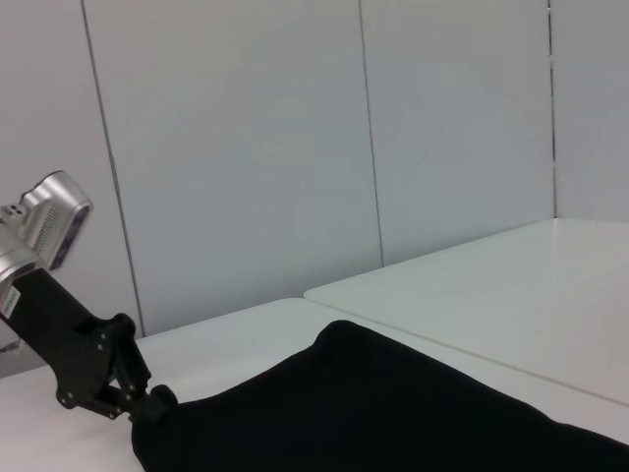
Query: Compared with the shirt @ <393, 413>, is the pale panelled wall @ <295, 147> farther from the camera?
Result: yes
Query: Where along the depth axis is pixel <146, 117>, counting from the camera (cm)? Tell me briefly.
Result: From the lens, pixel <146, 117> is about 77.0 centimetres away.
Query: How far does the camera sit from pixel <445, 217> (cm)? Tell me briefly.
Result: Pixel <445, 217> is at a depth of 102.2 centimetres.
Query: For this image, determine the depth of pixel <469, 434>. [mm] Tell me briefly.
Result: Pixel <469, 434> has a depth from the camera of 431 millimetres.
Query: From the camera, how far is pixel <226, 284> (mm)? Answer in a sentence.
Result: The estimated depth of pixel <226, 284> from the camera is 856 millimetres.
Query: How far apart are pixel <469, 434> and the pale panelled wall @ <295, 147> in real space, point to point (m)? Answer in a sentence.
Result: In the real scene, pixel <469, 434> and the pale panelled wall @ <295, 147> are separated by 0.537 metres, point to point.
